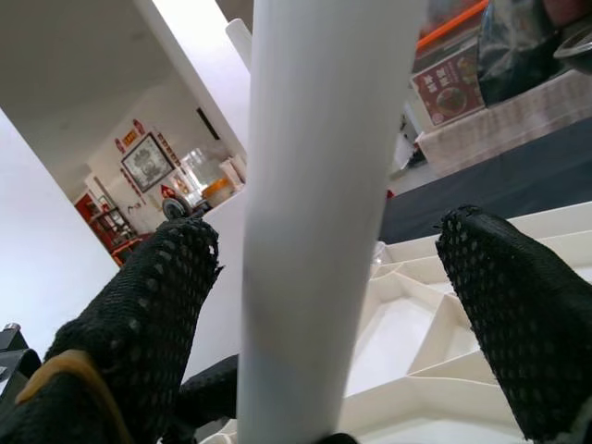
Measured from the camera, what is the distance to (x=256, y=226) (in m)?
0.086

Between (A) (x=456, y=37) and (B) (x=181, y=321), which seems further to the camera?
(A) (x=456, y=37)

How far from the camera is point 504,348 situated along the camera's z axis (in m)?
0.073

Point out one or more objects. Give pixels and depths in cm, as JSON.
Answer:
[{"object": "leg", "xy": [314, 223], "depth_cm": 7.9}]

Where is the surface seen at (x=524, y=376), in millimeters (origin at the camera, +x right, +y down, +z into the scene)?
(42, 29, 68)

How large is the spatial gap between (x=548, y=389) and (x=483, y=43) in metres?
1.095

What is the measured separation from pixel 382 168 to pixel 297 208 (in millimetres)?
22

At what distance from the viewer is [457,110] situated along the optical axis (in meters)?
1.043

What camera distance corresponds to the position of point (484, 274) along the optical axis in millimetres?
78

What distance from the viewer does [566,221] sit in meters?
0.332

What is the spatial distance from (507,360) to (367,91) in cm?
6.0

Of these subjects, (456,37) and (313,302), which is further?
(456,37)

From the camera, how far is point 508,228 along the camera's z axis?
78 mm

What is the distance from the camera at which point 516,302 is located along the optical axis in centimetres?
6.8

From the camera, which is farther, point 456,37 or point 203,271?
point 456,37

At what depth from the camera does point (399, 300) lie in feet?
1.389

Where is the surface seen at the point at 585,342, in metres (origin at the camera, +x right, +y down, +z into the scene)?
(0.042, 0.019, 0.054)

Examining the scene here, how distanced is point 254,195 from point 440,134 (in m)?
1.092
